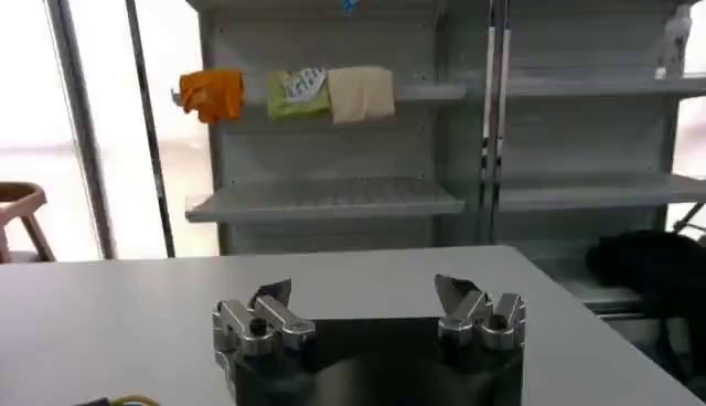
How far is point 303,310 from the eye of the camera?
1.512 ft

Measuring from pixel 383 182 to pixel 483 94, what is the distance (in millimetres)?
563

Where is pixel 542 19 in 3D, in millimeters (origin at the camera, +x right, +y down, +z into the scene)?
(716, -737, 1400)

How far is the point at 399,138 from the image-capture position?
4.906ft

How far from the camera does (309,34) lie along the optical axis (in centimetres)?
141.4

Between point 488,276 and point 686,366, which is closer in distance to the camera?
point 488,276

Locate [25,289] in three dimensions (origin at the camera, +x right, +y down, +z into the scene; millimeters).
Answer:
(-492, 118, 536)

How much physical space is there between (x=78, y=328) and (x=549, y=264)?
5.235 feet

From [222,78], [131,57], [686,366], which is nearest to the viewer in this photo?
[222,78]

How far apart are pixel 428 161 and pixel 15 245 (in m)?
2.045

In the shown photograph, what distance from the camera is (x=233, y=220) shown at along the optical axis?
117.1 cm

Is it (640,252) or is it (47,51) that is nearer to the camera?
(640,252)

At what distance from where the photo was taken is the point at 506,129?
4.877 feet

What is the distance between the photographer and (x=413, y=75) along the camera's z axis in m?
1.462

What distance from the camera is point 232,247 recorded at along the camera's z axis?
1571mm

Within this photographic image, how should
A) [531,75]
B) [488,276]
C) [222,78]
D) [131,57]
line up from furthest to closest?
[131,57], [531,75], [222,78], [488,276]

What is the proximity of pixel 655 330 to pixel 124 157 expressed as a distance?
7.431 ft

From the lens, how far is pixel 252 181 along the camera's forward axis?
5.001 ft

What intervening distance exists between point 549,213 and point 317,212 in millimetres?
1030

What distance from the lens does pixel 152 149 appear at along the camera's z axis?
102.2 cm

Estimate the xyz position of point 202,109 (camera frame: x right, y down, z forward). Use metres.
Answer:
(-0.462, -0.299, 1.085)

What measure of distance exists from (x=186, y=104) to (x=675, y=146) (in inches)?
75.96

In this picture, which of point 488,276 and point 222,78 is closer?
point 488,276
